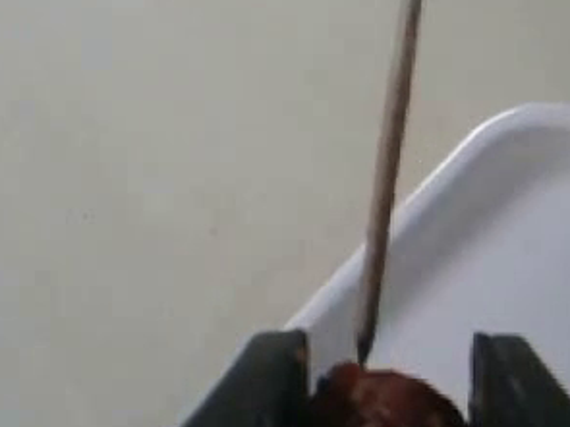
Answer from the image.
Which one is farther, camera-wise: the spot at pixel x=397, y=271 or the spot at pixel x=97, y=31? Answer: spot at pixel x=97, y=31
